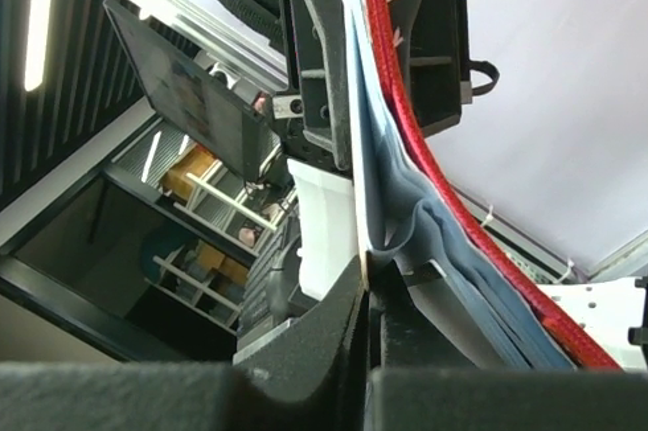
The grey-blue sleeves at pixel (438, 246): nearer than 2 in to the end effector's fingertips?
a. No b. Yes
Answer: b.
